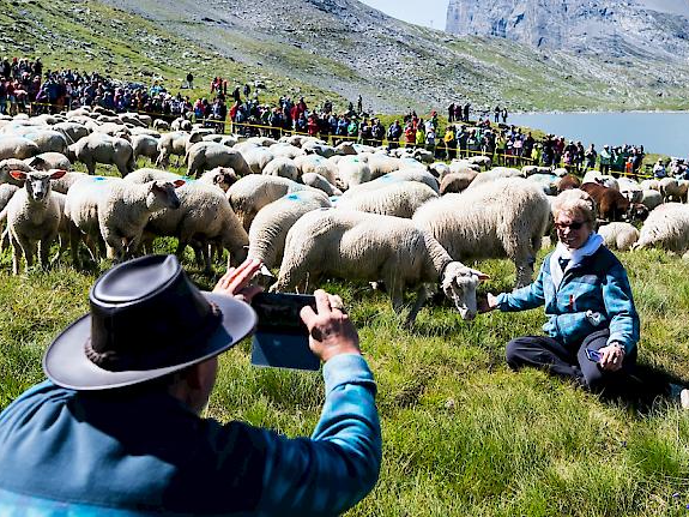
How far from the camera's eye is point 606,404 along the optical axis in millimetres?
4615

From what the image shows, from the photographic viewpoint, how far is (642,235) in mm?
12549

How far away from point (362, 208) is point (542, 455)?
20.9 ft

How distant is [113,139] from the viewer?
1730 centimetres

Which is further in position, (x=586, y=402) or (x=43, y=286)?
(x=43, y=286)

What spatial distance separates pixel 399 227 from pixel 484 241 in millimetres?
2003

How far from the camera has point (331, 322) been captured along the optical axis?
194cm

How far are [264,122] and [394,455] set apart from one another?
31.6m

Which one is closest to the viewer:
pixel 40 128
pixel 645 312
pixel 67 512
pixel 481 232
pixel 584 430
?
pixel 67 512

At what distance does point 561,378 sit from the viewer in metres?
4.97

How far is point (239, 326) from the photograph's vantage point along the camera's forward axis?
1.66m

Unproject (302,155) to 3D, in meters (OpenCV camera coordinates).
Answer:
(-1.16, -2.86, 18.11)

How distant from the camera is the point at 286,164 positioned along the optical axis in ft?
49.1

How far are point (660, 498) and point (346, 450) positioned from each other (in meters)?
2.55

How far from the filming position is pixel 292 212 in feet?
27.5

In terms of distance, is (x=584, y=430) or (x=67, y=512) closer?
(x=67, y=512)

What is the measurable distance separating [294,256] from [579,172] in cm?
2932

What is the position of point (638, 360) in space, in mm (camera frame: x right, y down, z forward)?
(2483, 861, 5521)

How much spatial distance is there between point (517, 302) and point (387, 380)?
1172 mm

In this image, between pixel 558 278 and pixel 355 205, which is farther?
pixel 355 205

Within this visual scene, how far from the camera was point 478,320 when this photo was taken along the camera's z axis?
6675 mm

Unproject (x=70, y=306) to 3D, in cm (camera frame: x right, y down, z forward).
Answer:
(-280, 49, 666)

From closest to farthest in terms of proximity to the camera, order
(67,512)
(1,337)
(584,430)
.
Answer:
1. (67,512)
2. (584,430)
3. (1,337)
